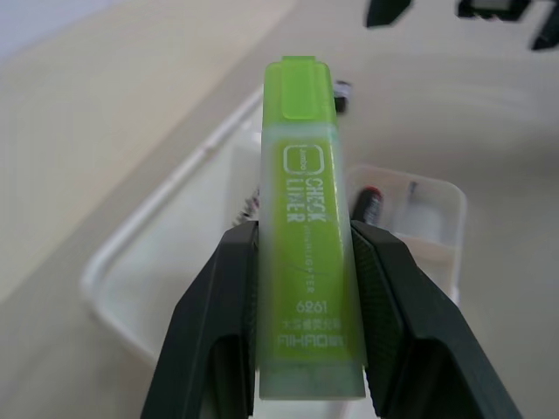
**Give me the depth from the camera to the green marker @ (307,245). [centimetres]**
8.3

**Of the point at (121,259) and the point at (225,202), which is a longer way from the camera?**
point at (225,202)

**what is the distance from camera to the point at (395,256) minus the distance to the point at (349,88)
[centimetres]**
-27.5

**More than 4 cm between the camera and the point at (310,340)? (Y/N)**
Y

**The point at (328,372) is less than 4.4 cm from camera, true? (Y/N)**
N

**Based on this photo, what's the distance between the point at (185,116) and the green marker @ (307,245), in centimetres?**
33.8

